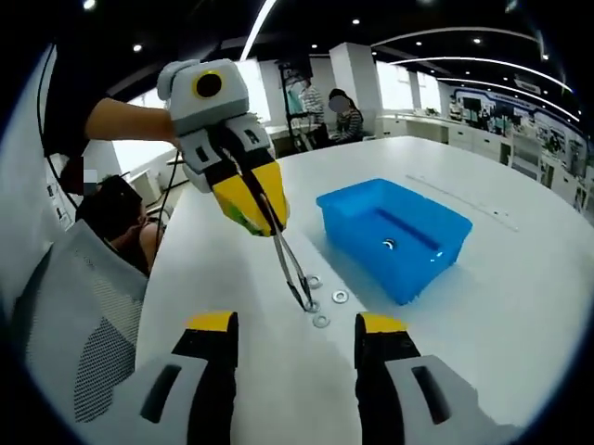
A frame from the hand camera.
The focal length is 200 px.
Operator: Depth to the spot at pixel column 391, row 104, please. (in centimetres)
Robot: 385.7 centimetres.
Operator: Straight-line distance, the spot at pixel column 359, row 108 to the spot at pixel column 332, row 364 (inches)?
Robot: 172.0 inches.
